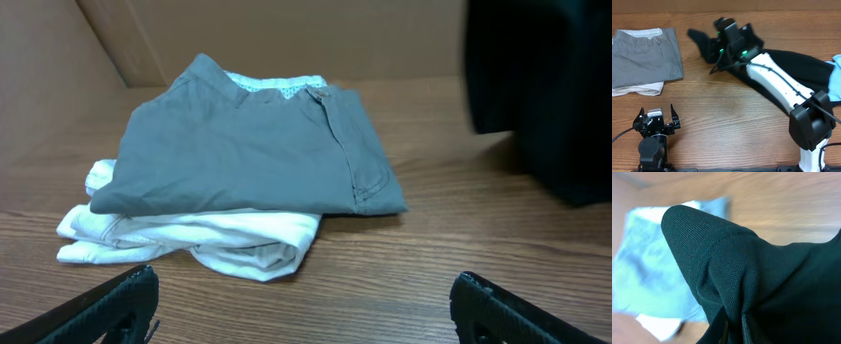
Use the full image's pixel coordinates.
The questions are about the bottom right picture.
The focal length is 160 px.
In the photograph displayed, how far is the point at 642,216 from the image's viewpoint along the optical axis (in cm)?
40.0

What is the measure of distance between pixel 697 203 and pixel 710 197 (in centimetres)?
6.4

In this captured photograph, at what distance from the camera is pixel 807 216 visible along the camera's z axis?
0.852 feet

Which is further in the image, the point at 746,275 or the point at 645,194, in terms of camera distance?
the point at 645,194

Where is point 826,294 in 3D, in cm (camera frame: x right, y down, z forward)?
(13.2, 4.8, 19.6)

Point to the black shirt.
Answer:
(726, 258)

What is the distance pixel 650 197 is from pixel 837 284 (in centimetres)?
68.9

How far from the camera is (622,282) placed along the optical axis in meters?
0.388

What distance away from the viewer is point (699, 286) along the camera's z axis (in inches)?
4.04

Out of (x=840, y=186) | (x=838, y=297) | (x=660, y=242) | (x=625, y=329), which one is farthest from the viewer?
(x=625, y=329)

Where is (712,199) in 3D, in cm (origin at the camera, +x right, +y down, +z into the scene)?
(-3.7, -15.7, 41.4)

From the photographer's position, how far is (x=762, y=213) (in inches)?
12.37

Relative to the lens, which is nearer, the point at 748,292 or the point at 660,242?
the point at 748,292

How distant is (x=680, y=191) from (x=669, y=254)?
26.6cm

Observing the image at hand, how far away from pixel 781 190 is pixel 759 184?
58 millimetres

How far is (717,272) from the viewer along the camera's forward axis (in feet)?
0.302

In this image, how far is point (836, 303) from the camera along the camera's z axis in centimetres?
19.3

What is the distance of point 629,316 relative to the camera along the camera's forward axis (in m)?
0.495
